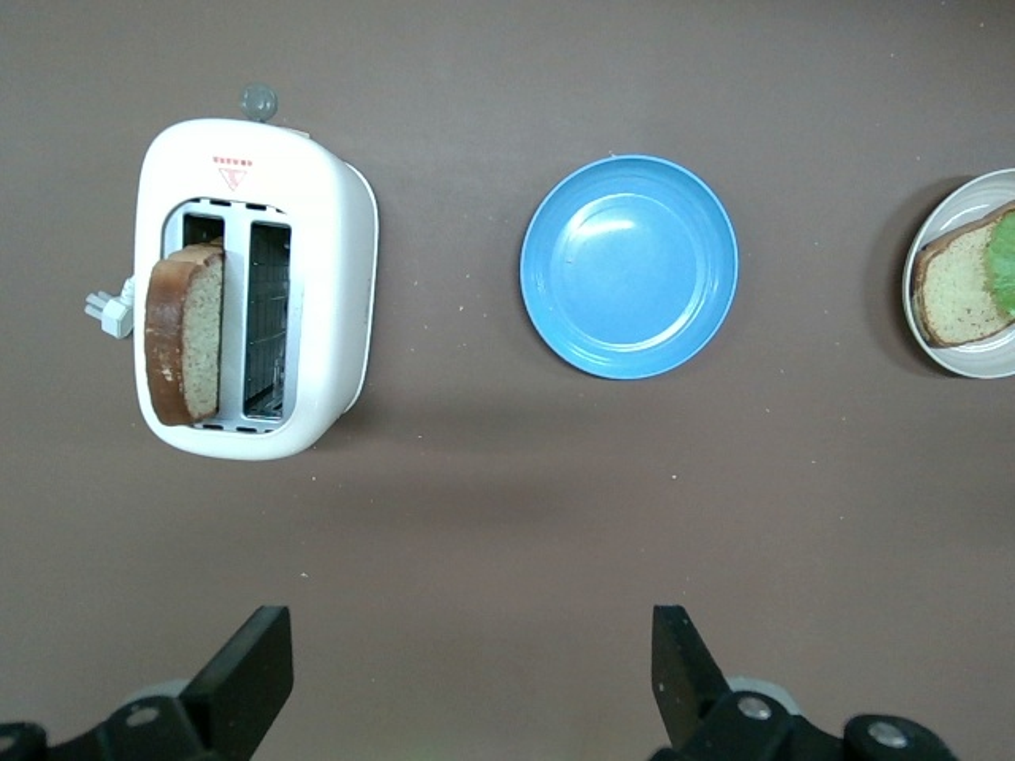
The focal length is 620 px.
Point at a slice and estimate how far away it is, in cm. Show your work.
Pixel: (184, 289)
Endpoints: (179, 424), (186, 248)
Span in the image = √((186 − 179)² + (424 − 248)²) = 176 px
Physical span ≈ 10.3 cm
Depth = focal length × physical span ÷ span in the image = 620 × 10.3 ÷ 176 = 36.3 cm
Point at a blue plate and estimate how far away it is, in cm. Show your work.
Pixel: (628, 249)
Endpoints: (628, 156), (628, 378)
Span in the image = 378 − 156 = 222 px
Physical span ≈ 19.8 cm
Depth = focal length × physical span ÷ span in the image = 620 × 19.8 ÷ 222 = 55.3 cm
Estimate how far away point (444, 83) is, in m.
0.531
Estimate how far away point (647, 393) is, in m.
0.602
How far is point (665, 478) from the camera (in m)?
0.621
